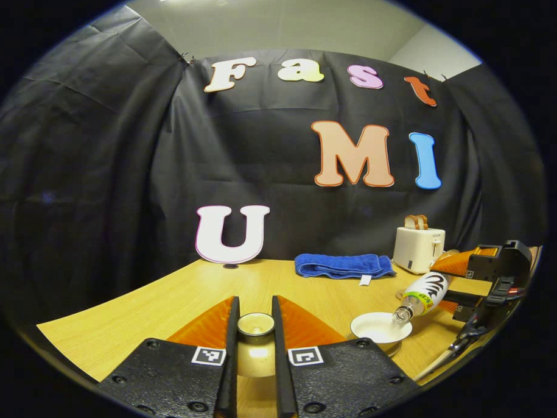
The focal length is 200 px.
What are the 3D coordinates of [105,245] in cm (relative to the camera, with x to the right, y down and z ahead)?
(-58.7, 14.5, 45.8)

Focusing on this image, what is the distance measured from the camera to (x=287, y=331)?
88 millimetres

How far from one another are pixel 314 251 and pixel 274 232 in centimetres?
21.3

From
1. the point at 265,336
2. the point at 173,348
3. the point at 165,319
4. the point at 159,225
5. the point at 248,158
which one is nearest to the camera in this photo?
the point at 173,348

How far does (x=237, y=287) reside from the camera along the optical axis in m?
0.474

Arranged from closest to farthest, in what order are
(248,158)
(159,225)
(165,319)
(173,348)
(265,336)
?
(173,348), (265,336), (165,319), (159,225), (248,158)

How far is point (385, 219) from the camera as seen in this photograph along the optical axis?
833 mm

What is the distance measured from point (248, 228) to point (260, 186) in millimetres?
233

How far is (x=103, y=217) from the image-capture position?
46.6 cm

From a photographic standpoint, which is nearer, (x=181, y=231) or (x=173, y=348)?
(x=173, y=348)

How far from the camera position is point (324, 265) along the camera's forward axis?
0.636 m

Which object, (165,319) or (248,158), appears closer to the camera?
(165,319)

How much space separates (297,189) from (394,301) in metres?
0.649

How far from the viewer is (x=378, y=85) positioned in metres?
0.803

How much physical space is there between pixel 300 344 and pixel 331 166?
0.820m

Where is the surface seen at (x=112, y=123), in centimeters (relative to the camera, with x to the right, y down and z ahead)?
(-62.5, -38.7, 47.6)

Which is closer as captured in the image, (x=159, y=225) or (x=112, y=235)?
(x=112, y=235)

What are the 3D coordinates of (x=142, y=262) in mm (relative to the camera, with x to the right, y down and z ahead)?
(-592, 269, 673)

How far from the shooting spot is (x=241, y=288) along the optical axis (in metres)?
0.473

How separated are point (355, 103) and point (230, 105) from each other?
0.665 meters

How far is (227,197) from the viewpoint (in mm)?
907

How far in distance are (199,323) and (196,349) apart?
35 millimetres

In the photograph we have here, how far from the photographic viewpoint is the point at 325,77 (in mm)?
830
